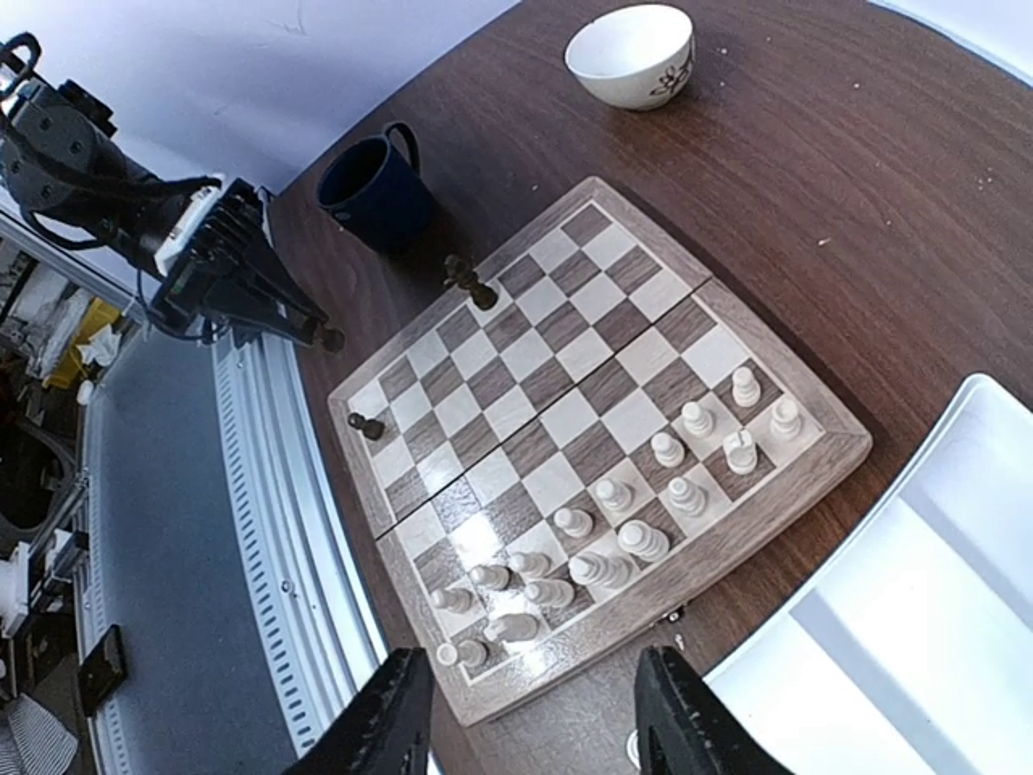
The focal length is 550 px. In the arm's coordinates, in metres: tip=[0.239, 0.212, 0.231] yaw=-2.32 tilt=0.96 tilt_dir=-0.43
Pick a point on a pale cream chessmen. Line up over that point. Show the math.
Pale cream chessmen: at (669, 451)
Going straight down, the gripper lands at: (697, 647)
Gap right in the image ≈ 0.000 m
Gap up in the image ≈ 0.103 m
Image right, in the arm's axes = (cos(yaw), sin(yaw)) = (cos(-2.32), sin(-2.32)) = (-0.681, -0.732)
Image up, in the arm's axes = (-sin(yaw), cos(yaw)) = (0.732, -0.681)
Move = gap right · image right + gap up · image up = 0.000 · (-0.681, -0.732) + 0.103 · (0.732, -0.681) = (0.075, -0.070) m
Target = tip + move = (0.239, 0.212) + (0.075, -0.070) = (0.314, 0.142) m
Length of the move = √(0.075² + (-0.070)²) = 0.103 m
Lined up already (within 0.02 m)? 0.103 ≥ 0.02, so no
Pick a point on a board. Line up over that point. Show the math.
Board: at (528, 399)
Going straight down, the gripper lands at: (697, 647)
Gap right in the image ≈ -0.088 m
Gap up in the image ≈ 0.160 m
Image right, in the arm's axes = (cos(yaw), sin(yaw)) = (cos(-2.32), sin(-2.32)) = (-0.681, -0.732)
Image up, in the arm's axes = (-sin(yaw), cos(yaw)) = (0.732, -0.681)
Move = gap right · image right + gap up · image up = -0.088 · (-0.681, -0.732) + 0.160 · (0.732, -0.681) = (0.177, -0.045) m
Target = tip + move = (0.239, 0.212) + (0.177, -0.045) = (0.416, 0.167) m
Length of the move = √(0.177² + (-0.045)²) = 0.183 m
Lined up already (within 0.02 m)? 0.183 ≥ 0.02, so no
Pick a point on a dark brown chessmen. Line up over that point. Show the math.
Dark brown chessmen: at (464, 278)
Going straight down, the gripper lands at: (697, 647)
Gap right in the image ≈ -0.117 m
Gap up in the image ≈ 0.241 m
Image right, in the arm's axes = (cos(yaw), sin(yaw)) = (cos(-2.32), sin(-2.32)) = (-0.681, -0.732)
Image up, in the arm's axes = (-sin(yaw), cos(yaw)) = (0.732, -0.681)
Move = gap right · image right + gap up · image up = -0.117 · (-0.681, -0.732) + 0.241 · (0.732, -0.681) = (0.256, -0.078) m
Target = tip + move = (0.239, 0.212) + (0.256, -0.078) = (0.495, 0.134) m
Length of the move = √(0.256² + (-0.078)²) = 0.268 m
Lined up already (within 0.02 m)? 0.268 ≥ 0.02, so no
